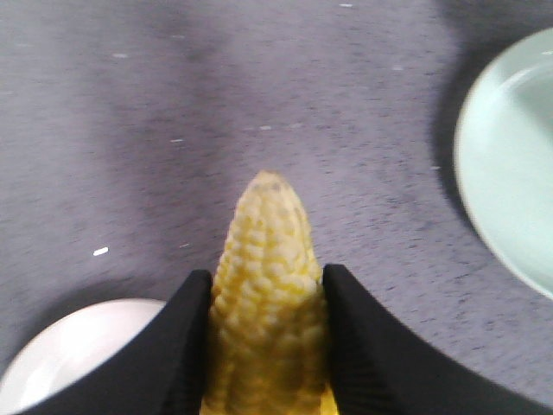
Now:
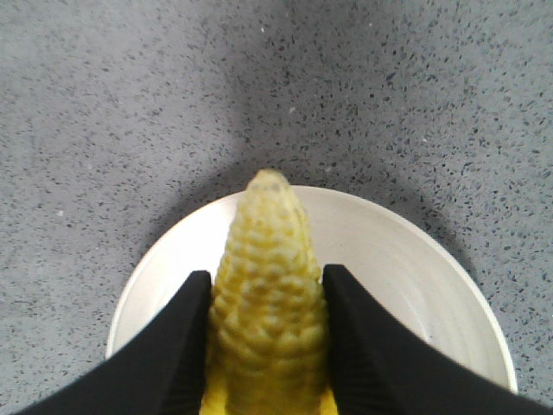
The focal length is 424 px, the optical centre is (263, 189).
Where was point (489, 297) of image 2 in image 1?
hidden
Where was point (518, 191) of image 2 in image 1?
hidden
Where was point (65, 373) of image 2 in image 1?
out of view
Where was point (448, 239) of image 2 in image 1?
hidden
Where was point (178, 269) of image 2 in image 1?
[14, 389]
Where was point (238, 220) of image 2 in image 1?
moved
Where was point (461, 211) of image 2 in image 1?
hidden
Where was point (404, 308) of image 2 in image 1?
hidden
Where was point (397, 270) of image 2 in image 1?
hidden
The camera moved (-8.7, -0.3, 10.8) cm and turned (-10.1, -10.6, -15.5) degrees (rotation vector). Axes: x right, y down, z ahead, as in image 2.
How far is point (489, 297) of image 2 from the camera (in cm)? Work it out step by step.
Same point in image 1: hidden, so can't triangulate
Depth ≈ 20.0 cm
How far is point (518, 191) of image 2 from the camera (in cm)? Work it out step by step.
Same point in image 1: hidden, so can't triangulate
Depth ≈ 20.0 cm
